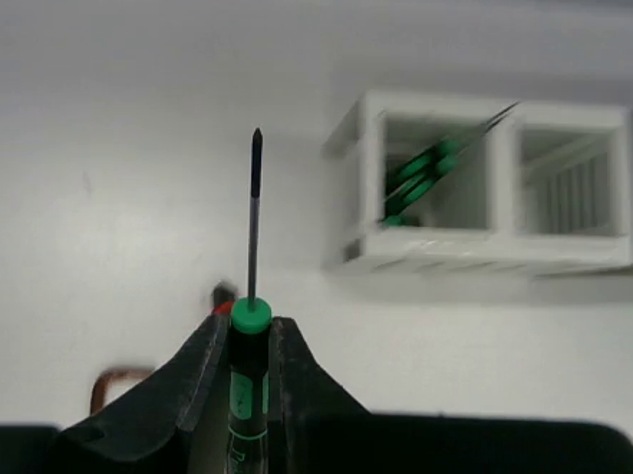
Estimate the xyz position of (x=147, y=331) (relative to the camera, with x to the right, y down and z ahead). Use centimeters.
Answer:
(-13.2, 7.3, 42.5)

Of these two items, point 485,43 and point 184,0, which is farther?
point 485,43

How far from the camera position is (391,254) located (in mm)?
345

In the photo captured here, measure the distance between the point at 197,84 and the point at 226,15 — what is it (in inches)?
2.52

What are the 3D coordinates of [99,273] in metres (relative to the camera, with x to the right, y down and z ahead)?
(-0.169, 0.028, 0.422)

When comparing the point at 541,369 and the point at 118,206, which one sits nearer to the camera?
the point at 118,206

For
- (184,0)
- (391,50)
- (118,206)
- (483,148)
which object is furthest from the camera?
(391,50)

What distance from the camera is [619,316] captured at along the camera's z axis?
0.50 meters

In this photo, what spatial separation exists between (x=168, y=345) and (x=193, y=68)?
224mm

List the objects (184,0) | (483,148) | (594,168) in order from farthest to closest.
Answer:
1. (184,0)
2. (594,168)
3. (483,148)

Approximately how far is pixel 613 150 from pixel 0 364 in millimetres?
460

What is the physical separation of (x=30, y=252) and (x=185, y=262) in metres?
0.12

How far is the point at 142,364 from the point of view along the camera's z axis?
421 millimetres

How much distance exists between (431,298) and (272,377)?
387mm

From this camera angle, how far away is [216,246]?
44.2 cm

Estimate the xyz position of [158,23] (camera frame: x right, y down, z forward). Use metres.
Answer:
(-0.129, -0.173, 0.454)

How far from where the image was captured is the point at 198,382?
0.311ft

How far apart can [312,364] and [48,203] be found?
14.99 inches

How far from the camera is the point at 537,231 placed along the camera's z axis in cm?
47.3

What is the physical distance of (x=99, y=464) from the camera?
4.1 cm

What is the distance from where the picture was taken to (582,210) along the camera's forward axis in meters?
0.41

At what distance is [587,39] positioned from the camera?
528 mm

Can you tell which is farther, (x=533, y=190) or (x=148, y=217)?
(x=533, y=190)
